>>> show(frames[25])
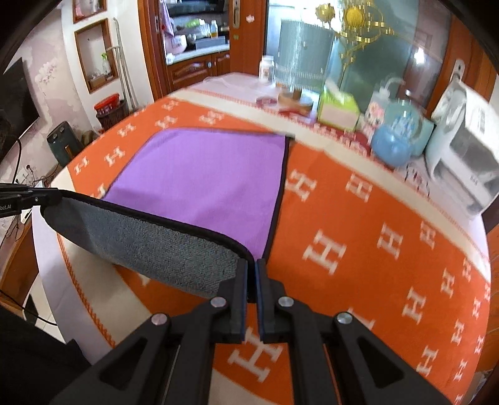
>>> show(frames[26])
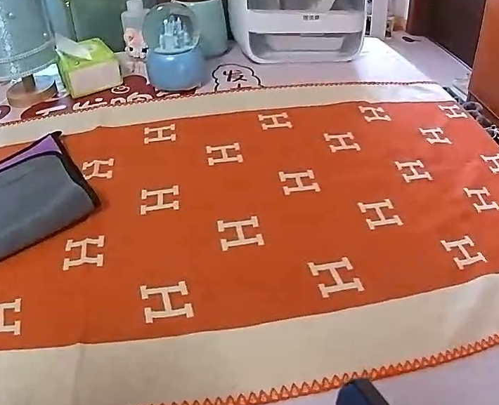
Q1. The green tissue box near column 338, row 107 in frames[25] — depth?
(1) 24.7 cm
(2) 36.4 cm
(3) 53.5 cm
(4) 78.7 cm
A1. (2) 36.4 cm

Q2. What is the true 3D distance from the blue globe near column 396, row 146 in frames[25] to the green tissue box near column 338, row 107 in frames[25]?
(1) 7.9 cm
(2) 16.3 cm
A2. (2) 16.3 cm

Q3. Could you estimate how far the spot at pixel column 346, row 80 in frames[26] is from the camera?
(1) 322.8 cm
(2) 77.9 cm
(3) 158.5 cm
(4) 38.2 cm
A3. (2) 77.9 cm

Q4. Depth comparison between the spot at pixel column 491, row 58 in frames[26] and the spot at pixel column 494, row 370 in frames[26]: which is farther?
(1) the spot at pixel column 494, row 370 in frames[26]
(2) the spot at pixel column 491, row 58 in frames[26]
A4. (2) the spot at pixel column 491, row 58 in frames[26]

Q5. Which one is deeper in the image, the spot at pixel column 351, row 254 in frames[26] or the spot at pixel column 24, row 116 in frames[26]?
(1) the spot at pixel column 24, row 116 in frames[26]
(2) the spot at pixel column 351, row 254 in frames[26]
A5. (1) the spot at pixel column 24, row 116 in frames[26]

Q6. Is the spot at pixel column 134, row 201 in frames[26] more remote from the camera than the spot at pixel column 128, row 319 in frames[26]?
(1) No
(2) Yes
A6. (2) Yes

